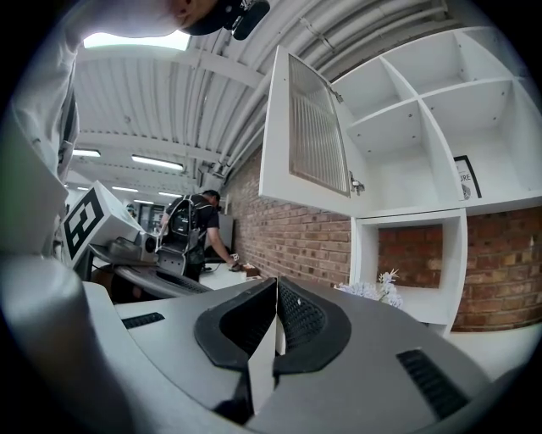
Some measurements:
> How much greater is the camera distance to the spot at pixel (x=208, y=180) than to the spot at pixel (x=379, y=162)? (Unit: cm) Format: JSON
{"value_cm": 278.8}
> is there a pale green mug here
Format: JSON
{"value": false}
> please estimate depth for the door at (x=310, y=135)
(Unit: cm) Format: JSON
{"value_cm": 25.8}
> Quick one: depth of the spot at pixel (x=190, y=156)? (Unit: cm) Format: JSON
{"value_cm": 231.0}
